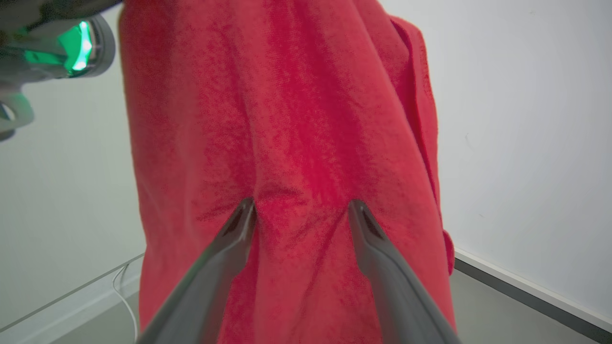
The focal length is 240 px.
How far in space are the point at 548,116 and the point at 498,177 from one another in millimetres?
139

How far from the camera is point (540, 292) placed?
0.469m

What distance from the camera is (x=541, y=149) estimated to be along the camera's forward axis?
0.389 metres

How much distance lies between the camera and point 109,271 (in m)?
0.581

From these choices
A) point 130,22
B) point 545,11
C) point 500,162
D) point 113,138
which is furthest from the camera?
point 113,138

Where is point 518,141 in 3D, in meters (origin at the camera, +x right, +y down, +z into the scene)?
(0.389, -0.055, 0.409)

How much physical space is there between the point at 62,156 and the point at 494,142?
0.853 m

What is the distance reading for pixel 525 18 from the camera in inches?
13.19

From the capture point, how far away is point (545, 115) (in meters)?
0.367

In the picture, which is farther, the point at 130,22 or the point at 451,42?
the point at 451,42

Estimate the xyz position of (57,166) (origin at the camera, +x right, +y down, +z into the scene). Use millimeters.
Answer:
(-498, -12, 448)

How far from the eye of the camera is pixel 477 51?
0.397 metres

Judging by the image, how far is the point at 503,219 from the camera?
1.577 feet

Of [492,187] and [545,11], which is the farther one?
[492,187]

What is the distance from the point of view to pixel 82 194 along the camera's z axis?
1.622ft

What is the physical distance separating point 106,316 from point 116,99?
20.66 inches

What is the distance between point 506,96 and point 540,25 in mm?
113
